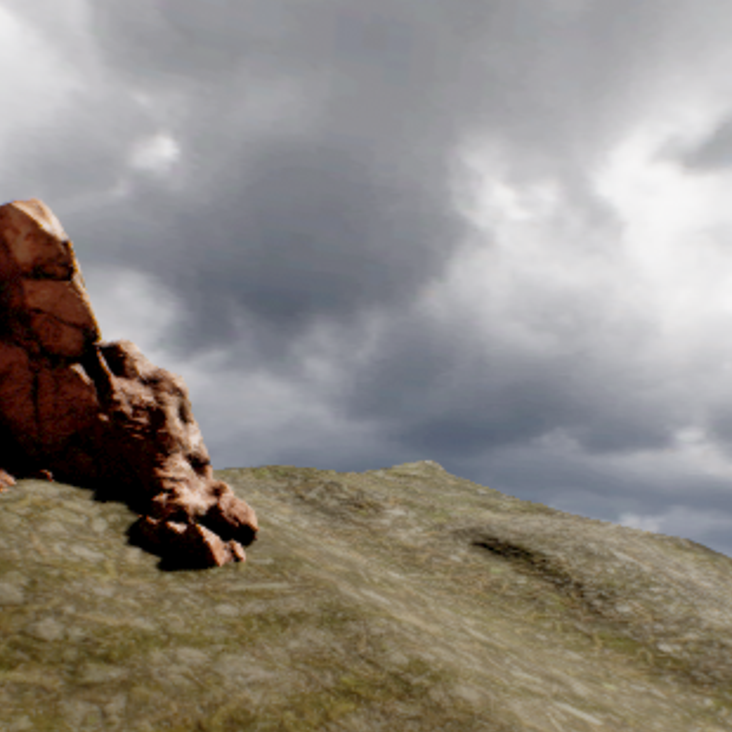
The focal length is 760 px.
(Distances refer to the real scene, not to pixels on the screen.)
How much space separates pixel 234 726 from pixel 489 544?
1190 inches

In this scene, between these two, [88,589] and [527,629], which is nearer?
[88,589]

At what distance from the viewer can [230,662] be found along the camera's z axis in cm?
1584

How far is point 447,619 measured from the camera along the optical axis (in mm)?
22741

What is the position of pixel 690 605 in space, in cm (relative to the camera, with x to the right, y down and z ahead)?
(1653, 1237, 3595)

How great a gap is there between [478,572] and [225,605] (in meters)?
22.1

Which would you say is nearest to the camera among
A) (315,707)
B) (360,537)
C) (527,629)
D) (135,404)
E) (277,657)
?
(315,707)

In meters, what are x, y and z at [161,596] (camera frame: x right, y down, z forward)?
(-4.96, 5.76, 18.06)

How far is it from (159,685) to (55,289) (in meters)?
13.2

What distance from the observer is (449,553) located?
40138mm

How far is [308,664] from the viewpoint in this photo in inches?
644

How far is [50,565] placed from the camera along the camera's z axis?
58.7ft

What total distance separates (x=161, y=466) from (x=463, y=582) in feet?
60.7

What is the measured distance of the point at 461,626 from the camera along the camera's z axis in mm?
22867

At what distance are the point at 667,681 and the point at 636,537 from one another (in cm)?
2671

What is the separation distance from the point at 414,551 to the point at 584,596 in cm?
942

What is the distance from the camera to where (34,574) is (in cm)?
1724

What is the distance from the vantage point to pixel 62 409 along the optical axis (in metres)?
23.5

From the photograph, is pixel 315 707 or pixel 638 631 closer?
pixel 315 707

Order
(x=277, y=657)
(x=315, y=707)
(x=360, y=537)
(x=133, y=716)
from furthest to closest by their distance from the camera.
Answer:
(x=360, y=537) > (x=277, y=657) > (x=315, y=707) > (x=133, y=716)

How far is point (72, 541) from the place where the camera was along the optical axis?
19473 millimetres

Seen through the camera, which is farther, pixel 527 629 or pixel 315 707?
pixel 527 629

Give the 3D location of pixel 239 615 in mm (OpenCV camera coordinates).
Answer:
(-3068, 6212, 17881)
